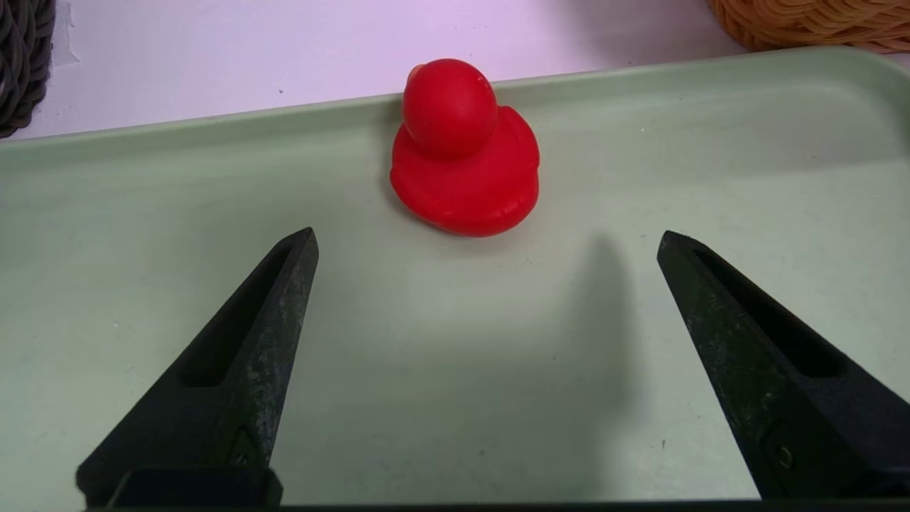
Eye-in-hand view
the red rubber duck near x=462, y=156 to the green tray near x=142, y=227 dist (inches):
4.5
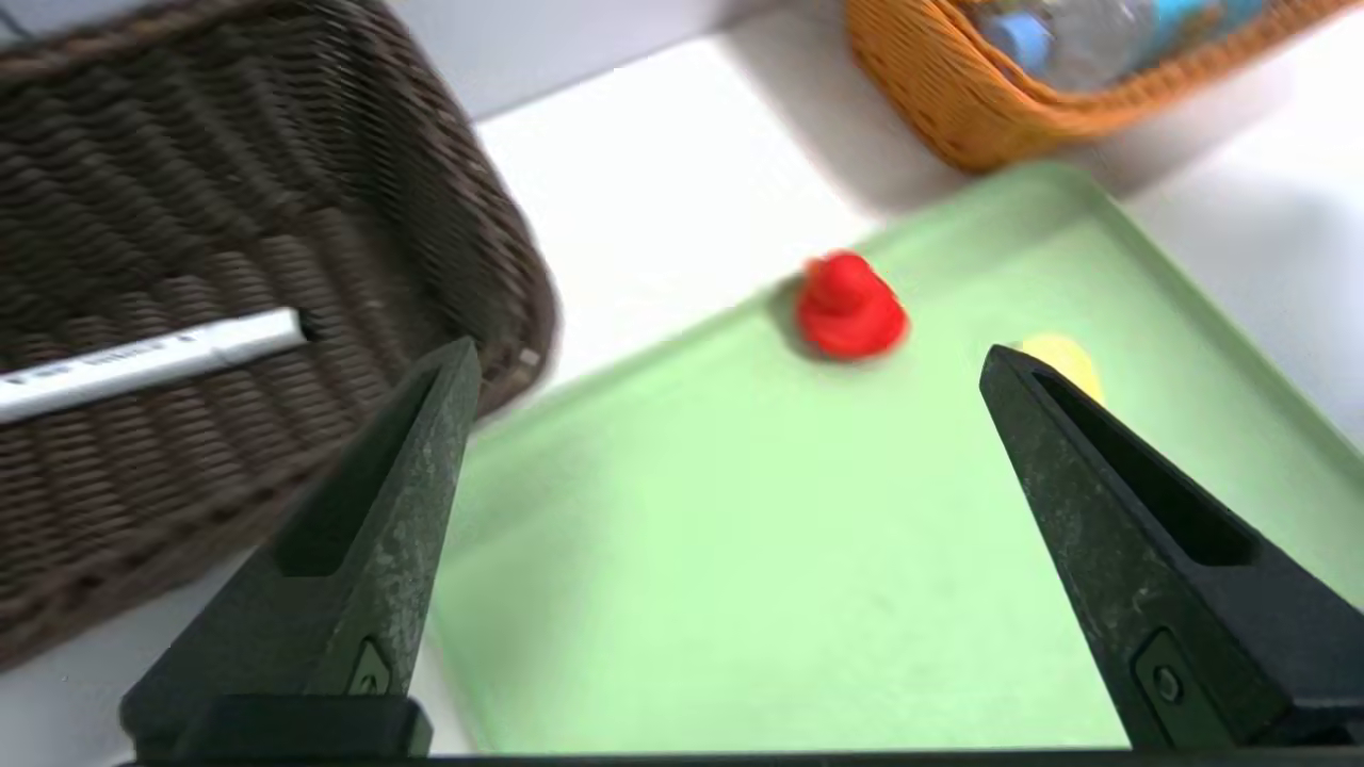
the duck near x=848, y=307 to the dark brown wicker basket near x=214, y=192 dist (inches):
10.9
